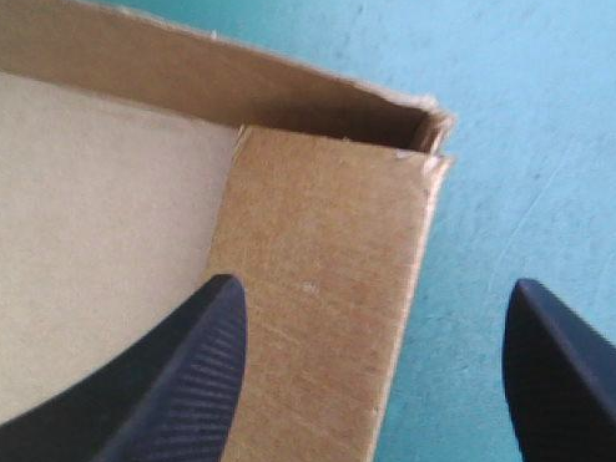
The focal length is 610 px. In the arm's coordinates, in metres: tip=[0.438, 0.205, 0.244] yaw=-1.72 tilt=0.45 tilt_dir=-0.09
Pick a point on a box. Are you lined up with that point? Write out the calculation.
Box: pixel (152, 156)
Going straight down, the gripper lands at: (377, 286)
Offset right in the image ≈ -0.102 m
Offset up in the image ≈ 0.045 m
Image right, in the arm's axes = (cos(yaw), sin(yaw)) = (cos(-1.72), sin(-1.72)) = (-0.149, -0.989)
Image up, in the arm's axes = (-sin(yaw), cos(yaw)) = (0.989, -0.149)
Move = offset right × image right + offset up × image up = -0.102 × (-0.149, -0.989) + 0.045 × (0.989, -0.149) = (0.060, 0.094) m
New position = tip + move = (0.438, 0.205) + (0.060, 0.094) = (0.498, 0.299) m
Length of the move = √(0.060² + 0.094²) = 0.112 m
Lined up (within 0.02 m)? 0.112 ≥ 0.02, so no
